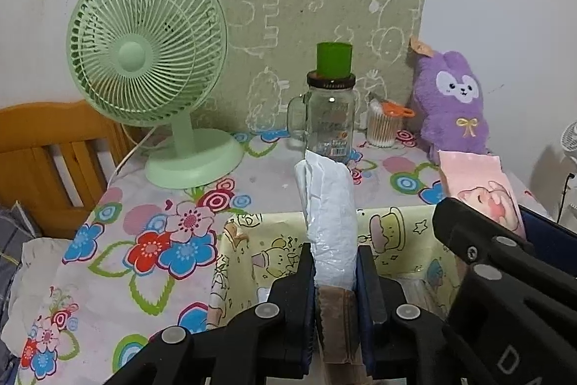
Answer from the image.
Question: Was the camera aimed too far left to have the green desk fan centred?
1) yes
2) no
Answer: 2) no

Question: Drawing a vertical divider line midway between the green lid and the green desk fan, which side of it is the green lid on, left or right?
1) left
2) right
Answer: 2) right

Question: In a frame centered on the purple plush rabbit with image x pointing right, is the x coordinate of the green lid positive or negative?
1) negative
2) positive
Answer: 1) negative

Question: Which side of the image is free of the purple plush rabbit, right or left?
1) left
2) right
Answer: 1) left

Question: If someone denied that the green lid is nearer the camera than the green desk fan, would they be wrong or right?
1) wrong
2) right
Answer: 2) right

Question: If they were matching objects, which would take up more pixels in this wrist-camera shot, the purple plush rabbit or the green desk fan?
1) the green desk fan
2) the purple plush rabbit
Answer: 1) the green desk fan

